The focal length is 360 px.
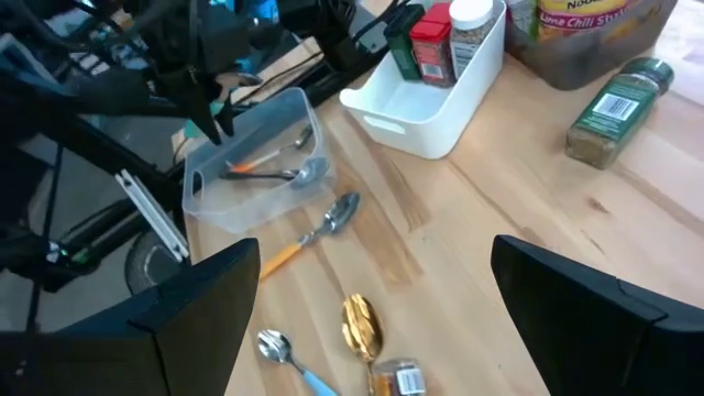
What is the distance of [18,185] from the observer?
2555 millimetres

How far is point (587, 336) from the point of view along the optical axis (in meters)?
0.071

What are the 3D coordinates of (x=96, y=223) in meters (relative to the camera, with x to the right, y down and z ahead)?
(-0.450, 0.051, 0.631)

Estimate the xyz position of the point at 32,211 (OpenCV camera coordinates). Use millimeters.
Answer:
(-2275, 120, 2542)

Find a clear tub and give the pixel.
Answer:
[209, 193]

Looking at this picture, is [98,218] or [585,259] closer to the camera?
[585,259]

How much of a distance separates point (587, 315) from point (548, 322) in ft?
0.042

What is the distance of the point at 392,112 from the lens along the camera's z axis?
0.498 metres

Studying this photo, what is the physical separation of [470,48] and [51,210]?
9.958 ft

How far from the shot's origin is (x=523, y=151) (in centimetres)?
39.5

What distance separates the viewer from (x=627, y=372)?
0.062 meters

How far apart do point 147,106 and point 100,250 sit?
30.1 cm

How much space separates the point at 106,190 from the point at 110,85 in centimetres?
225.1

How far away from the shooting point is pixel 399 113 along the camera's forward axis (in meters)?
0.492

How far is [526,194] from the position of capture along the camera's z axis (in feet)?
1.214

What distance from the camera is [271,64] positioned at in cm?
68.9

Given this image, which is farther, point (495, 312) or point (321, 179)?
point (321, 179)
